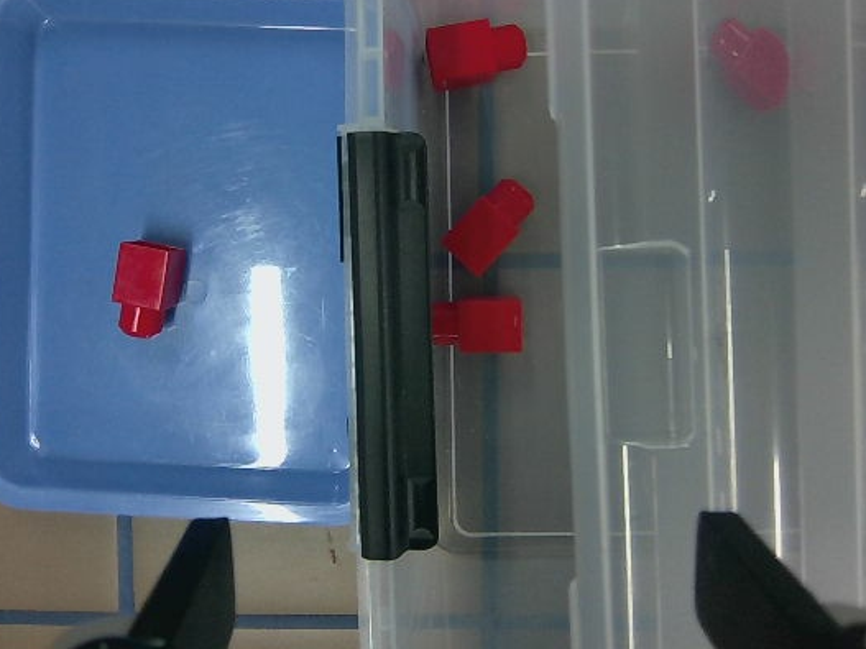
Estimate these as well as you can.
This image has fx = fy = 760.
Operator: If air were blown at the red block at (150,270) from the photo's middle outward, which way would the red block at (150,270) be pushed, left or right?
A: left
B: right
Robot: A
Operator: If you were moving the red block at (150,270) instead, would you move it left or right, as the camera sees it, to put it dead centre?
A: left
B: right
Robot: B
